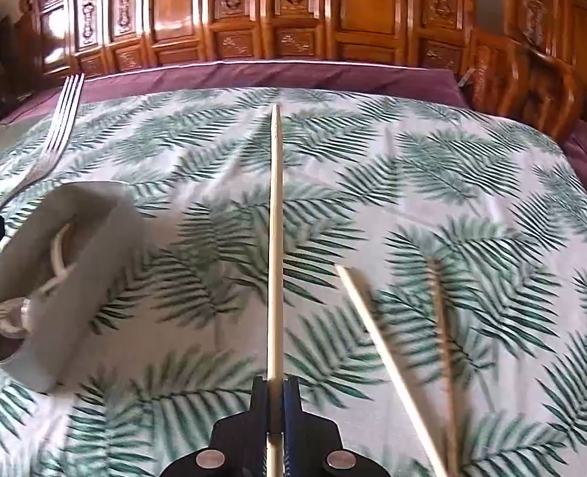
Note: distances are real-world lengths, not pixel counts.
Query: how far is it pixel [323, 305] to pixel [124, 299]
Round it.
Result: approx 17 cm
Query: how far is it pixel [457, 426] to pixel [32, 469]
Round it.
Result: approx 31 cm
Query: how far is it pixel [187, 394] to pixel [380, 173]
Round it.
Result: approx 31 cm
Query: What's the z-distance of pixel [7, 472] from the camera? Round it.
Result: Looks like 17 cm.
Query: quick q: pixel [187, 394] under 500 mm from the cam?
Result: yep
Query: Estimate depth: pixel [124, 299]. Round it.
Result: It's 29 cm away.
